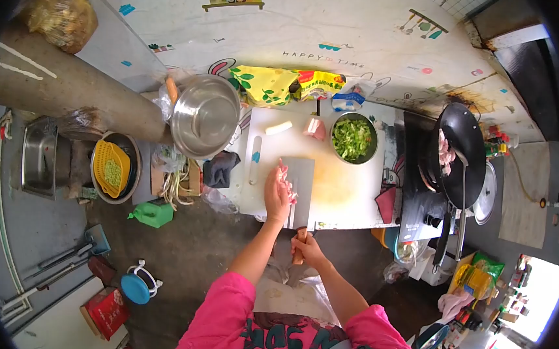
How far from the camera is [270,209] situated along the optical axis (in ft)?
1.686

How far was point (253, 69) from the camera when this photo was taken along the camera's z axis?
0.396 m

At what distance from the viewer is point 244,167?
574 mm

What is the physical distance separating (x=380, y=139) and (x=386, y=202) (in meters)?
0.208

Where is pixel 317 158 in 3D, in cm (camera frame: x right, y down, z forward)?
(11.2, -4.7, 58.5)

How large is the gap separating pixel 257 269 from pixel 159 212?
0.875 meters

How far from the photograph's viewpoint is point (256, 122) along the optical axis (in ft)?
1.880

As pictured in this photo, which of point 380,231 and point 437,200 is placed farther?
point 380,231

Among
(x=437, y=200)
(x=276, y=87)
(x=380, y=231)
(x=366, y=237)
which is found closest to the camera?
(x=276, y=87)

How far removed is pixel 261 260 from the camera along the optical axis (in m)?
0.406

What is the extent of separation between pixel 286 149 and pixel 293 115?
4.28 inches

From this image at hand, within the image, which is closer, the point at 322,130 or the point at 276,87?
the point at 276,87

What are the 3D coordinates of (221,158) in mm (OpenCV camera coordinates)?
(-165, -44, 555)

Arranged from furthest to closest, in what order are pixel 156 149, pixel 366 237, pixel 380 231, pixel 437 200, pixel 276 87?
1. pixel 366 237
2. pixel 380 231
3. pixel 156 149
4. pixel 437 200
5. pixel 276 87

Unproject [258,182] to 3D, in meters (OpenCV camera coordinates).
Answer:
(-0.062, 0.024, 0.586)

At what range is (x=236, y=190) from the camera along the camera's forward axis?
1.917 feet

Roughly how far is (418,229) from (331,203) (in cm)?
34.1

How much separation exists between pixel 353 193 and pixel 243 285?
424 mm

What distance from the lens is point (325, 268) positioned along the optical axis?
48.6 cm

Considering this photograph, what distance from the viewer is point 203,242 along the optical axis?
122.1cm

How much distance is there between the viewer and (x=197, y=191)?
3.307 feet

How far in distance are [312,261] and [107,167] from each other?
0.957m

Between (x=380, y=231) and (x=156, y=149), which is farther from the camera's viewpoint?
(x=380, y=231)
